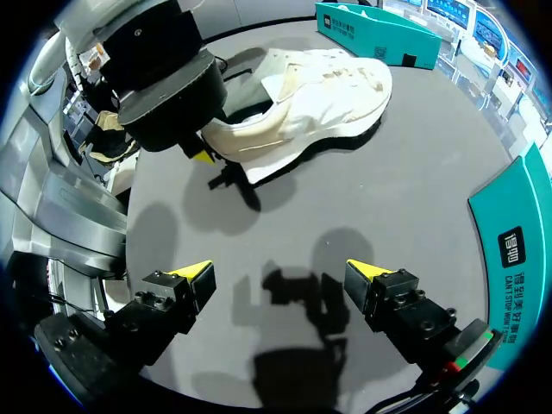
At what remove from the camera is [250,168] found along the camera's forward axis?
230mm

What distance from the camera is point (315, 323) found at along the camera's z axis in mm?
172

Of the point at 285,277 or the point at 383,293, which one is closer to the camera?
the point at 383,293

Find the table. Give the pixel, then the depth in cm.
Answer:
(362, 198), 22.1 cm

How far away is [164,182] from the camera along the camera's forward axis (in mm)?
289

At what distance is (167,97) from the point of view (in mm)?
87

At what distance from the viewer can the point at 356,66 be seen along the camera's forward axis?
0.212 m

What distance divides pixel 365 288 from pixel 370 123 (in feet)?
0.727

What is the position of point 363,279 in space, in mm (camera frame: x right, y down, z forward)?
(43, 42, 81)

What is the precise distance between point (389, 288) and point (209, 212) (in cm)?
24.0

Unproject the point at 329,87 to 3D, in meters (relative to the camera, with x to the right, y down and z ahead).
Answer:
(0.065, -0.146, 0.202)

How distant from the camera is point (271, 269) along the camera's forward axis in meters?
0.206

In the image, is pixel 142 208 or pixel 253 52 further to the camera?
pixel 253 52

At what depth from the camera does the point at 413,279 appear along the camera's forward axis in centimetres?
6.0

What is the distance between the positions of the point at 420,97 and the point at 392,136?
19.0 centimetres

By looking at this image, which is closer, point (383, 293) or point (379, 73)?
point (383, 293)

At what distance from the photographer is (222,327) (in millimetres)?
183

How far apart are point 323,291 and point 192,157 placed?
0.711ft
